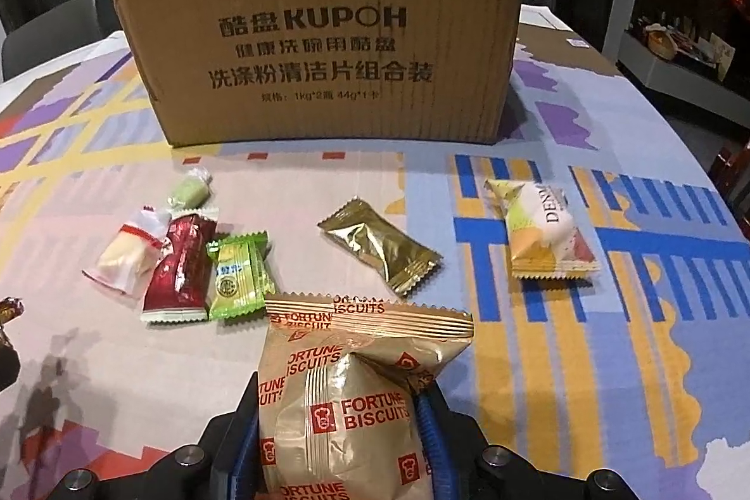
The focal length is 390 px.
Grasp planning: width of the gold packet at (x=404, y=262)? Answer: 0.022 m
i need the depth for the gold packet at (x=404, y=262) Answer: 0.176 m
